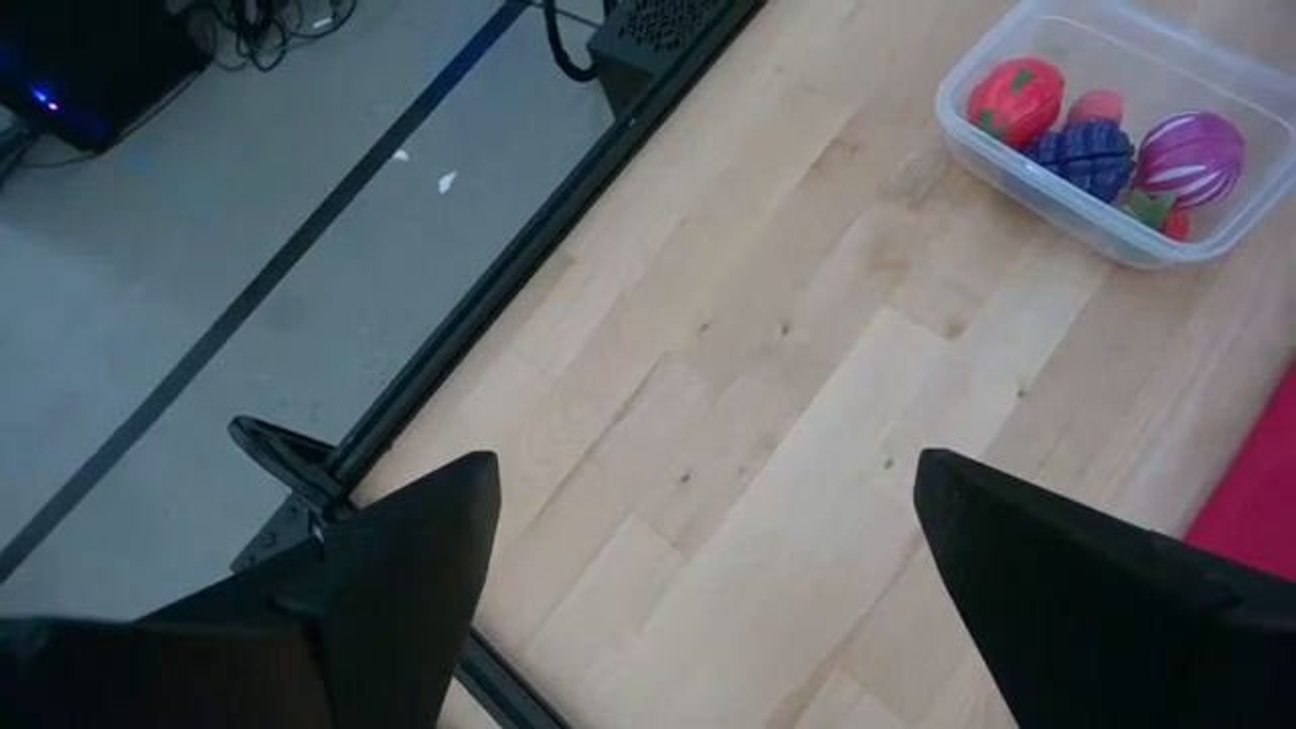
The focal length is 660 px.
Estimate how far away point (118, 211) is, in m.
1.832
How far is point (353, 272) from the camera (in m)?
1.582
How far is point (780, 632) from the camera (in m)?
0.357
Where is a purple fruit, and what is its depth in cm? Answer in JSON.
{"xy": [1195, 144], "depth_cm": 34.7}
